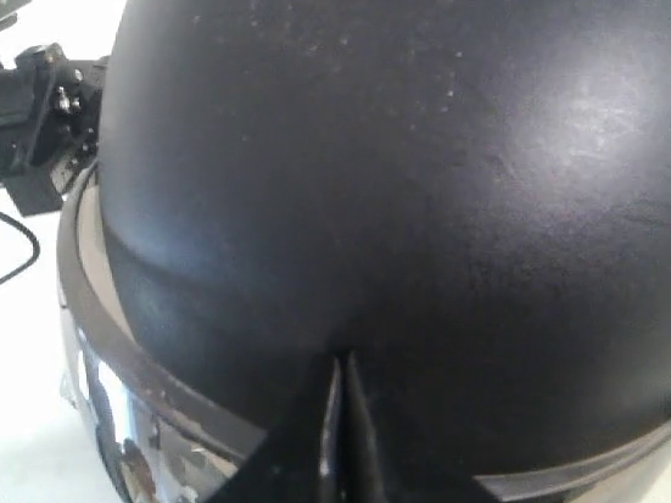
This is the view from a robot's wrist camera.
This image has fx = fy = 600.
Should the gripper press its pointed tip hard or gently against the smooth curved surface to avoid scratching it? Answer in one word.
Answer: Gently
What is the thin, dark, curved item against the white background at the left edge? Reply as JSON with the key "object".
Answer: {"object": "cable"}
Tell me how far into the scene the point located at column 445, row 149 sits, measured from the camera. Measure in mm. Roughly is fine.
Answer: Along the camera's viewing axis, the point located at column 445, row 149 is 108 mm out.
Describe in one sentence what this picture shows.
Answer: A close-up of a big black rounded object with a shiny reflective band around its lower part, with black mechanical parts at the left and a dark pointed gripper tip at the bottom, against a bright white background.
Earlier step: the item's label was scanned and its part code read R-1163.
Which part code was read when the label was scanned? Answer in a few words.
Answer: Part code R-1163
